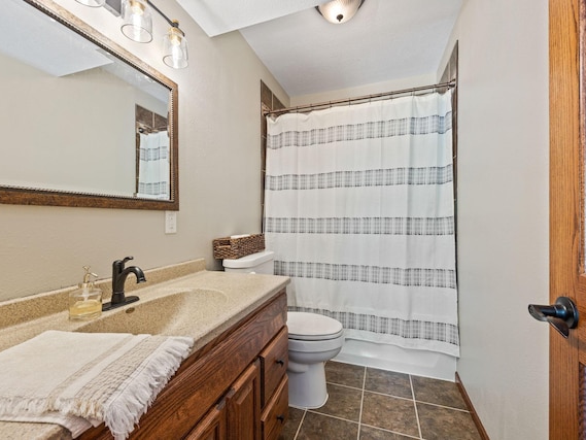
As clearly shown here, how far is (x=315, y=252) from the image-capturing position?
202 centimetres

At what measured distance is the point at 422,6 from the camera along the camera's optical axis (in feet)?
5.17

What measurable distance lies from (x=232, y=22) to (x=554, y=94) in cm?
152

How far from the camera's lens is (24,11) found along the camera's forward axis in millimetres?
733

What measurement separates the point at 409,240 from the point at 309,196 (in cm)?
82

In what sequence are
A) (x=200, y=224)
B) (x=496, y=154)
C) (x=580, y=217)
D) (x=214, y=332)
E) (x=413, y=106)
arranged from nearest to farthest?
(x=580, y=217), (x=214, y=332), (x=496, y=154), (x=200, y=224), (x=413, y=106)

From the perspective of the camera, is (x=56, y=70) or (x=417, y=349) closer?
(x=56, y=70)

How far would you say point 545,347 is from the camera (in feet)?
2.59

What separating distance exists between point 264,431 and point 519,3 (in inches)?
74.6

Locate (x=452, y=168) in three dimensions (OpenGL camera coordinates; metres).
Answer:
(1.08, 0.35, -1.71)

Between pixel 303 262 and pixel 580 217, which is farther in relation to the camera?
pixel 303 262

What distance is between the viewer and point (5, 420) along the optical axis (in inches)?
13.8

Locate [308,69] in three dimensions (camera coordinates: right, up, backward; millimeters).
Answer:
(136, 1352, -2232)

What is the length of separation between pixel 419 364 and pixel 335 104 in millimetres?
2081

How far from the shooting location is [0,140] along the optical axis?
2.24 ft

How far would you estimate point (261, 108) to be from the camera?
216 centimetres

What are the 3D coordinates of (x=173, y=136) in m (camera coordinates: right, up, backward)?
(-0.60, 0.42, -1.23)

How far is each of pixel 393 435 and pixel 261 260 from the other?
1.18 meters

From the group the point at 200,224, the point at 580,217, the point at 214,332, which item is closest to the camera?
the point at 580,217

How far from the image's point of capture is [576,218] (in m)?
0.50

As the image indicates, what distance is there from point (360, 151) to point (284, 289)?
123cm

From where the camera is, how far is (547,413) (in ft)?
2.60

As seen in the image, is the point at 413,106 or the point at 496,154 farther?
the point at 413,106
